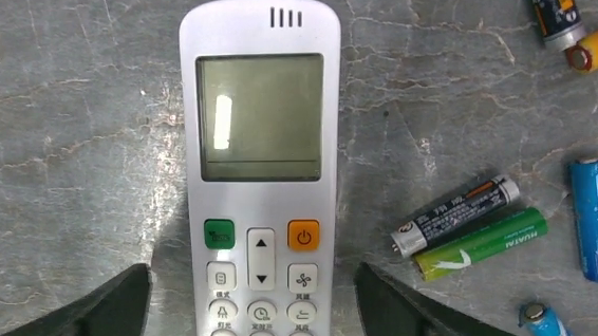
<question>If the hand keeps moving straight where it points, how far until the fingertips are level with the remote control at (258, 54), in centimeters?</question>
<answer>2.9 centimeters</answer>
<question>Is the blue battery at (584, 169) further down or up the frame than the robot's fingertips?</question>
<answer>up</answer>
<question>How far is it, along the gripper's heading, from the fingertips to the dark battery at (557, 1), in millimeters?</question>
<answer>41 millimeters</answer>
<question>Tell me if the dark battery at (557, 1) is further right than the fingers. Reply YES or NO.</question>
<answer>YES</answer>
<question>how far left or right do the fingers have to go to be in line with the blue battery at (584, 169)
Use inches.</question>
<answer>right by 4.2 inches</answer>
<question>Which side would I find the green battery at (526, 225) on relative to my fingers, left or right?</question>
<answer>right</answer>
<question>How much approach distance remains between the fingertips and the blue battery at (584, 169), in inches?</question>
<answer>0.5 inches</answer>
